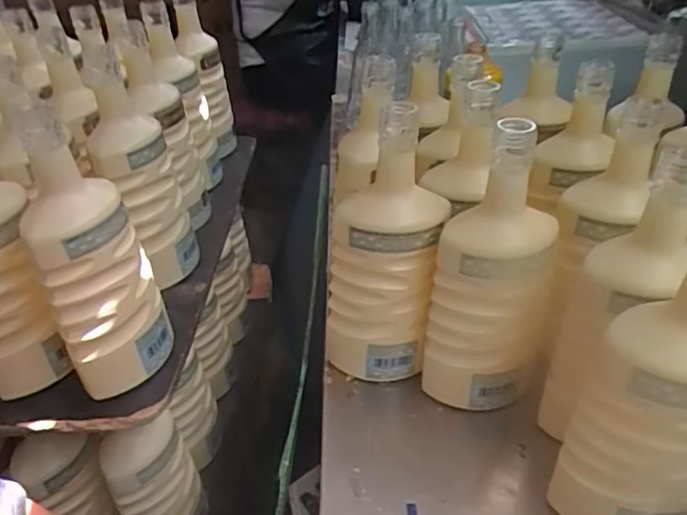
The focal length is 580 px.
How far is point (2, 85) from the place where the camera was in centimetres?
53.1

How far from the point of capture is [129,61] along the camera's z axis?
0.600 meters

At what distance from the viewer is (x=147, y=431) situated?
23.20 inches

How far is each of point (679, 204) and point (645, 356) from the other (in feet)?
0.362

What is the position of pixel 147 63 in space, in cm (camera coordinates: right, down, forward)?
(-20.2, -20.0, 59.9)

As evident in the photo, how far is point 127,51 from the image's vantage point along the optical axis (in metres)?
0.603

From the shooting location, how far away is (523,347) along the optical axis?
484mm

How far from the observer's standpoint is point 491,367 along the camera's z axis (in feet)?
1.612

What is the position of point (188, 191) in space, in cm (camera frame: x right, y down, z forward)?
(-18.5, -7.9, 69.1)

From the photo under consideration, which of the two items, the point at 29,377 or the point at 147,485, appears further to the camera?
the point at 147,485

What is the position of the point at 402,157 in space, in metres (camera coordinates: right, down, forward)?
(0.045, -0.077, 0.445)

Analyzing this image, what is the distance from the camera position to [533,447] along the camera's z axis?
0.491 meters

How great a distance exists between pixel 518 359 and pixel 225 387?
49.4 centimetres

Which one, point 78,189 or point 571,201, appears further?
point 571,201

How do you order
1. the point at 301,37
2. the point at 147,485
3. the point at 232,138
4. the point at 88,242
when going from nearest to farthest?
1. the point at 88,242
2. the point at 147,485
3. the point at 232,138
4. the point at 301,37

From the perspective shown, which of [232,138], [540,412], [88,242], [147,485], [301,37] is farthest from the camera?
[301,37]

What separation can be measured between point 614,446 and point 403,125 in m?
0.264

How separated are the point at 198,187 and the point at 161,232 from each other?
0.123 m

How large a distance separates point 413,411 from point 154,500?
11.21 inches

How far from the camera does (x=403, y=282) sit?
1.586ft

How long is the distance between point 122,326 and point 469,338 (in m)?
0.288

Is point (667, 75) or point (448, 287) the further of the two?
point (667, 75)

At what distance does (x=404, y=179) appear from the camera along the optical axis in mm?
457
